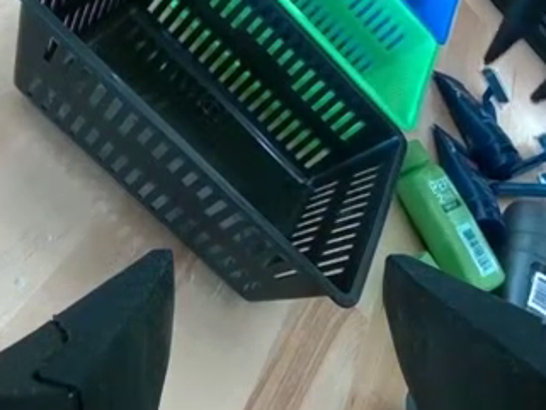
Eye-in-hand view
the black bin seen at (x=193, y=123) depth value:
11 inches.
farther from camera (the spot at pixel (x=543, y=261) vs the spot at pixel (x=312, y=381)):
The spot at pixel (x=543, y=261).
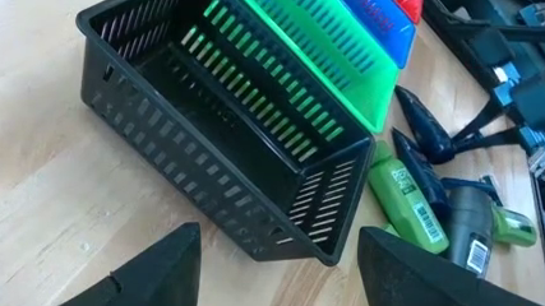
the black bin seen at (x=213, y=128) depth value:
11 inches.
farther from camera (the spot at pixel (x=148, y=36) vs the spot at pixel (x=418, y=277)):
The spot at pixel (x=148, y=36).
